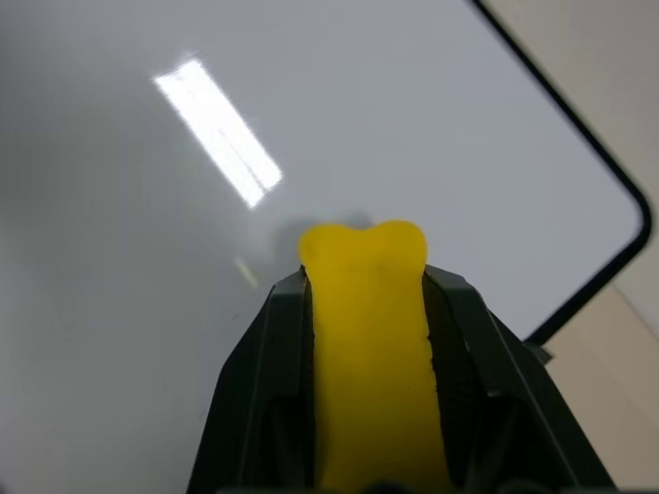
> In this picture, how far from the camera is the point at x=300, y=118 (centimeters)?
12.2
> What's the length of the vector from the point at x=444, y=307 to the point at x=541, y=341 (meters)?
0.062
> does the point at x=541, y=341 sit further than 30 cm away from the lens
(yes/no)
no
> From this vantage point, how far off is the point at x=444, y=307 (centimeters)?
7.8
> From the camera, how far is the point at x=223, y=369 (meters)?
0.068
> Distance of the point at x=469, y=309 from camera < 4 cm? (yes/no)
no
